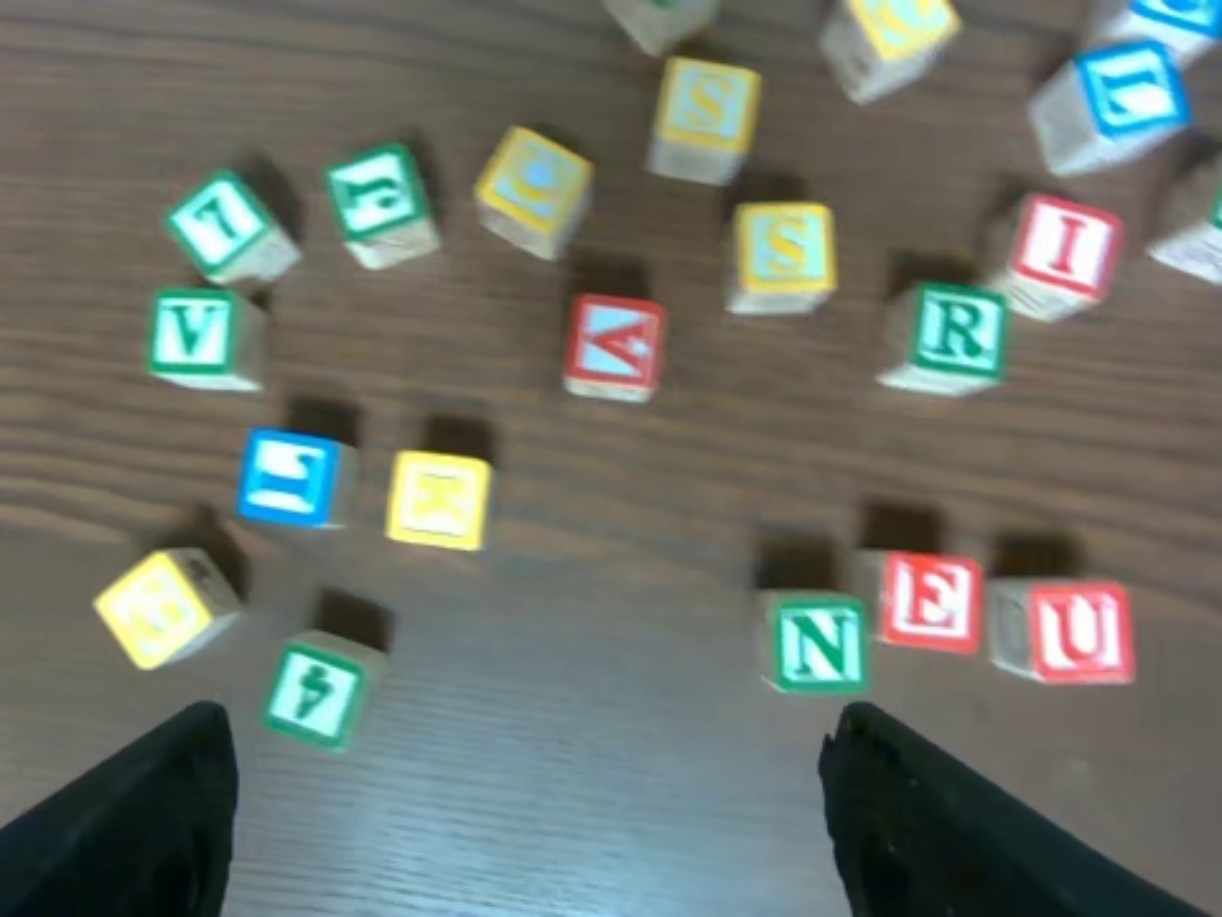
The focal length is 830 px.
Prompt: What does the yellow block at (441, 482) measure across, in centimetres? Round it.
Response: ~3 centimeters.

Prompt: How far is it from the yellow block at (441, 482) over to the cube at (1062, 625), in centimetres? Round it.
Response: ~21 centimeters.

